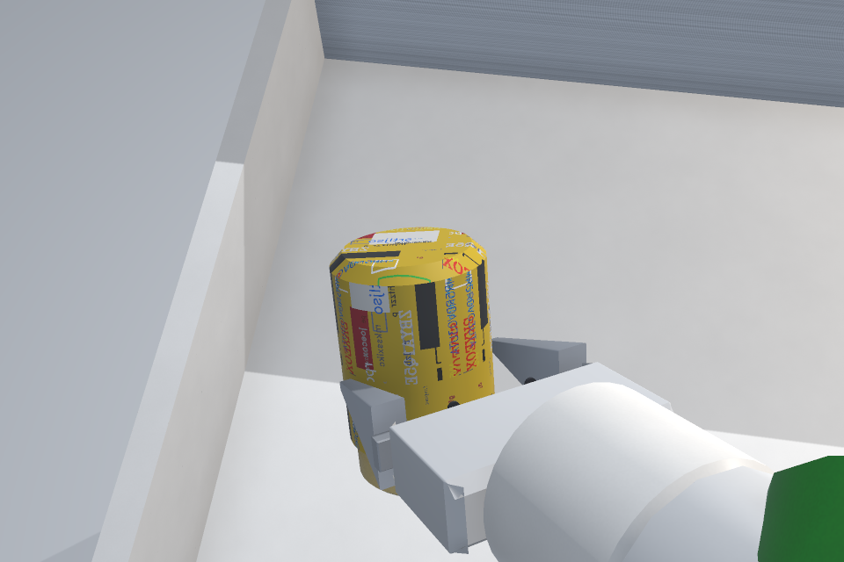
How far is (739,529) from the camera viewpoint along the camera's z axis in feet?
0.668

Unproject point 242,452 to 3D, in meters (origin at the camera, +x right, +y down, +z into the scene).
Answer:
(-0.131, 0.125, 0.624)

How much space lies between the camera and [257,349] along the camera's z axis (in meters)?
0.661

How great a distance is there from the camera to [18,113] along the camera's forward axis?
1981 millimetres

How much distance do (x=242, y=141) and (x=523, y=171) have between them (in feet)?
0.824

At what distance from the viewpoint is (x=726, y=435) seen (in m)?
0.622

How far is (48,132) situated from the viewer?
1954mm

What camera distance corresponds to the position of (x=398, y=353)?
13.88 inches

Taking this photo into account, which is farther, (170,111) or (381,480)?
(170,111)

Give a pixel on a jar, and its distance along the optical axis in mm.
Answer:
(414, 320), 347 mm

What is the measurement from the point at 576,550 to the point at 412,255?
160 mm

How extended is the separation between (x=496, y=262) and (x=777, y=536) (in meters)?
0.507

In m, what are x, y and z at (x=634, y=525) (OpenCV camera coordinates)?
(0.054, 0.062, 0.219)

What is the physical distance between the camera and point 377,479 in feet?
1.064

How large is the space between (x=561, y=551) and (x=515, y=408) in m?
0.081

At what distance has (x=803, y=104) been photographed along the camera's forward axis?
76.1cm

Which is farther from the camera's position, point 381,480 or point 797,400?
point 797,400
